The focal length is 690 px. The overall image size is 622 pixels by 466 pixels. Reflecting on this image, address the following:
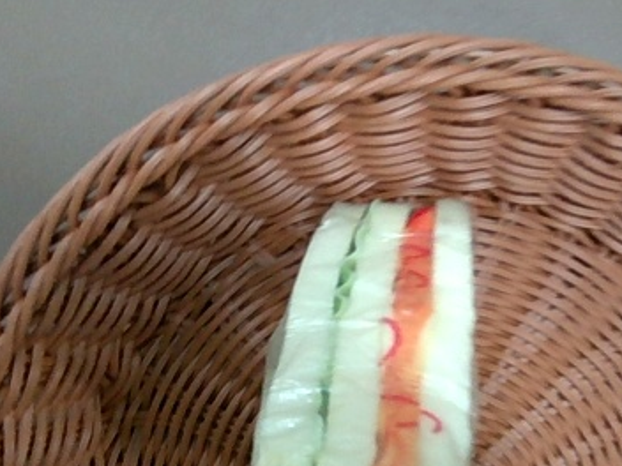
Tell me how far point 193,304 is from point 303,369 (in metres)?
0.078

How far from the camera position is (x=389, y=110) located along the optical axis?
20.0 cm

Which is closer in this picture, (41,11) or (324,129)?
(324,129)

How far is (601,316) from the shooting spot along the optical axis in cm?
22.7

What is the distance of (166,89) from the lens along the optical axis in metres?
0.250

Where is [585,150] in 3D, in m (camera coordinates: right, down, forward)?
(0.082, -0.025, 0.200)

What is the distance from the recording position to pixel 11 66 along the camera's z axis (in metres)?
0.254

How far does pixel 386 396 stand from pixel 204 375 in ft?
0.311

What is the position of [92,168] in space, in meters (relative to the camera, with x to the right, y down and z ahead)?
(-0.058, -0.017, 0.195)

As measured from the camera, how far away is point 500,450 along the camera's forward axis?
0.740 ft

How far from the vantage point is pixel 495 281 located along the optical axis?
9.00 inches

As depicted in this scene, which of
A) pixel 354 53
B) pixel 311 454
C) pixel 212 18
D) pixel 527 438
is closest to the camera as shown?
pixel 311 454

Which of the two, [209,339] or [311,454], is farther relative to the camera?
[209,339]

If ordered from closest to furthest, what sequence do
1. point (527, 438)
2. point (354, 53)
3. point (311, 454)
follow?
point (311, 454)
point (354, 53)
point (527, 438)

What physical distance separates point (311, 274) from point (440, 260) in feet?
0.124

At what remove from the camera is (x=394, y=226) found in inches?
8.41

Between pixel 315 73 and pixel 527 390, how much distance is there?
0.127 meters

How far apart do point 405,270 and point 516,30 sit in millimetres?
104

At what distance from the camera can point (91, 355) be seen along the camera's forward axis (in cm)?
22.5

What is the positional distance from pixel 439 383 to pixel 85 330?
114mm

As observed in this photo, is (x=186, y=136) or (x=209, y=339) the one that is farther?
(x=209, y=339)

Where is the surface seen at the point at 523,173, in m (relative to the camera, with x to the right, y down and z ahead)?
(0.069, -0.019, 0.217)

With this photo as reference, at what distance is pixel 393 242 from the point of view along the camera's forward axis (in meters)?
0.208
